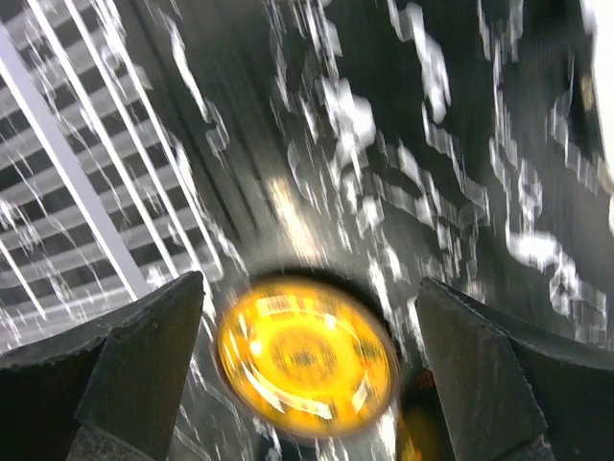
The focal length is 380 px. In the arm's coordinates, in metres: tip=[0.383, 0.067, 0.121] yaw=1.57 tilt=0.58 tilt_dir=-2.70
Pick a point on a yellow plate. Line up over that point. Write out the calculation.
Yellow plate: at (308, 359)
Spot straight below the gripper: (354, 208)
Gap right in the picture ≈ -0.033 m
Gap up in the picture ≈ -0.129 m
Picture right, in the arm's axes = (cos(yaw), sin(yaw)) = (cos(1.57), sin(1.57)) = (0.001, 1.000)
Picture up, in the arm's axes = (-sin(yaw), cos(yaw)) = (-1.000, 0.001)
Move = gap right × picture right + gap up × picture up = -0.033 × (0.001, 1.000) + (-0.129) × (-1.000, 0.001) = (0.129, -0.033) m
Target = tip + move = (0.383, 0.067) + (0.129, -0.033) = (0.512, 0.034) m
Distance to move = √(0.129² + (-0.033)²) = 0.133 m
Lined up before the move (within 0.02 m)? 0.133 ≥ 0.02, so no
